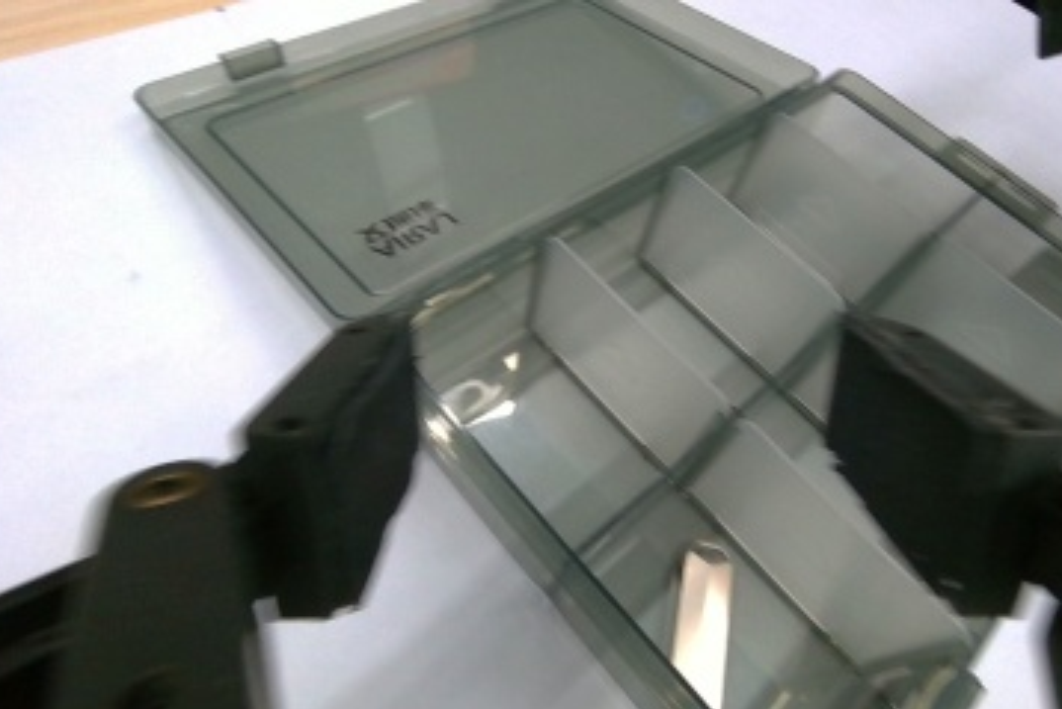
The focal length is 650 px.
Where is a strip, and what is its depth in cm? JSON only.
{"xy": [707, 615], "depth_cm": 15.6}
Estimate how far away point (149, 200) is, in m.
0.20
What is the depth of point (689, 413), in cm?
15.4
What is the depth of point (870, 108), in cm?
22.8
